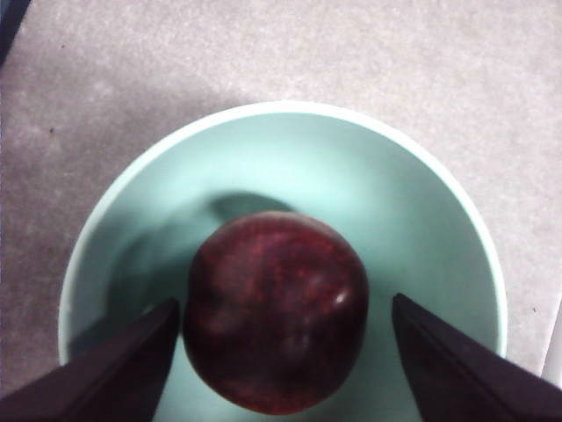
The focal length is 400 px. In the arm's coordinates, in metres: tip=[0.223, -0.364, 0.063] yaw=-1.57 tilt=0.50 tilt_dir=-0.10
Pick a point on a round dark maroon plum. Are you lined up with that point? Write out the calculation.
Round dark maroon plum: at (275, 312)
Spot straight below the gripper: (290, 307)
Gap right in the image ≈ -0.005 m
Gap up in the image ≈ 0.001 m
Image right, in the arm's axes = (cos(yaw), sin(yaw)) = (cos(-1.57), sin(-1.57)) = (0.001, -1.000)
Image up, in the arm's axes = (-sin(yaw), cos(yaw)) = (1.000, 0.001)
Move = gap right × image right + gap up × image up = -0.005 × (0.001, -1.000) + 0.001 × (1.000, 0.001) = (0.001, 0.005) m
New position = tip + move = (0.223, -0.364) + (0.001, 0.005) = (0.224, -0.359) m
Distance to move = √(0.001² + 0.005²) = 0.005 m
Lined up (within 0.02 m)? 0.005 < 0.02, so yes
